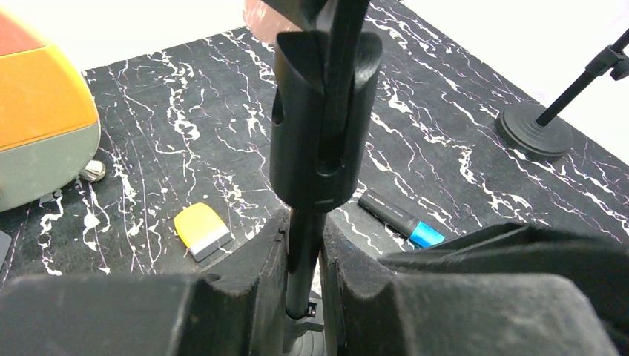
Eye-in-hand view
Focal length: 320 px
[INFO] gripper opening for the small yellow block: 0.04 metres
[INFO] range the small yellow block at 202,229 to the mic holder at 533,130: 0.50 metres
